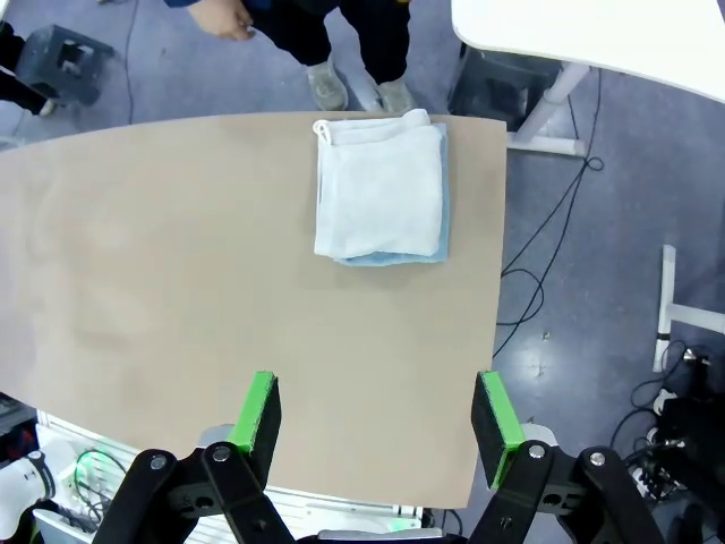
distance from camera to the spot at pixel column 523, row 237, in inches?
approx. 55.1 in
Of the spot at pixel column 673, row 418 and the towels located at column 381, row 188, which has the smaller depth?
the towels located at column 381, row 188
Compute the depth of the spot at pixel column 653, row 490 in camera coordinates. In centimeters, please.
approx. 122.5 cm
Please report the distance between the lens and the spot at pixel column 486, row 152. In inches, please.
approx. 21.9 in
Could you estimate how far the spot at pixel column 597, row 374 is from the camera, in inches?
approx. 54.3 in
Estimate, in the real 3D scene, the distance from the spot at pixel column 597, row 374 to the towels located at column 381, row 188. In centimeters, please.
approx. 131.5 cm
